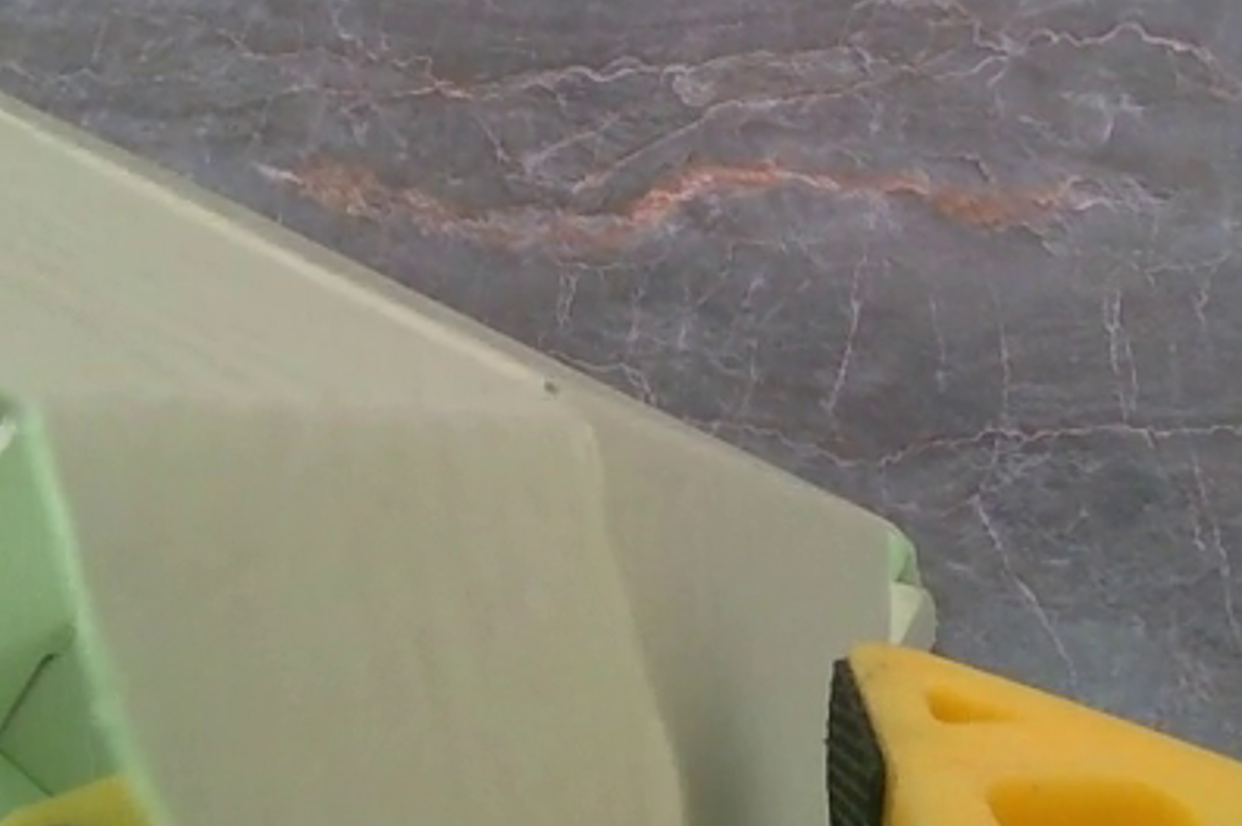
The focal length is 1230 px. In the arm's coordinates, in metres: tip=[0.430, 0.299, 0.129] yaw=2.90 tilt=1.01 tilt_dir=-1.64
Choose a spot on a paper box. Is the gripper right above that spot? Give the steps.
Paper box: pixel (292, 549)
Going straight down, the gripper lands at: (696, 700)
Error right in the image: about -0.001 m
Error up in the image: about -0.003 m
Image right, in the arm's axes = (cos(yaw), sin(yaw)) = (cos(2.90), sin(2.90)) = (-0.971, 0.239)
Image up, in the arm's axes = (-sin(yaw), cos(yaw)) = (-0.239, -0.971)
Move = error right * image right + error up * image up = -0.001 * (-0.971, 0.239) + (-0.003) * (-0.239, -0.971) = (0.002, 0.003) m
Target = tip + move = (0.430, 0.299) + (0.002, 0.003) = (0.432, 0.302) m
Length of the move = sqrt(0.002^2 + 0.003^2) = 0.004 m
Lined up (within 0.02 m)? 0.004 < 0.02, so yes
